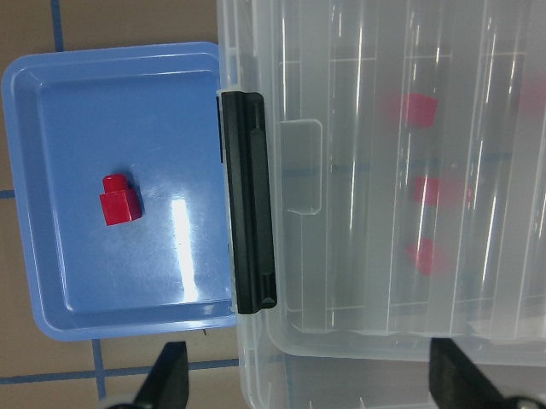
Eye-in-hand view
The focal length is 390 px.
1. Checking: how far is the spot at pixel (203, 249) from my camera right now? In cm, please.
Approximately 48.2 cm.
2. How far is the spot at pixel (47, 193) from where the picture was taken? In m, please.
Approximately 0.467 m.
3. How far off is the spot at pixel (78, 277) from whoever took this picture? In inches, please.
Approximately 19.0 in.
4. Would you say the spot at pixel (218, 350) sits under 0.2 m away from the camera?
No.
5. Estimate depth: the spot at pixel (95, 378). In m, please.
Approximately 0.497 m.
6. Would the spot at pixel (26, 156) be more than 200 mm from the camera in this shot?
Yes.
